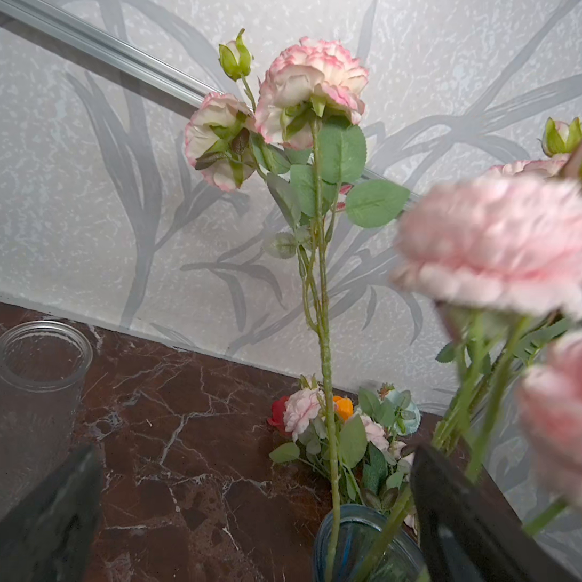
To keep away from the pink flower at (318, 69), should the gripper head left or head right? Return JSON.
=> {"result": "left"}
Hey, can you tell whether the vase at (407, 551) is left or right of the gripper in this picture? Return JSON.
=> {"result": "right"}
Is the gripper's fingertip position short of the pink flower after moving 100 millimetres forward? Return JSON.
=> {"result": true}
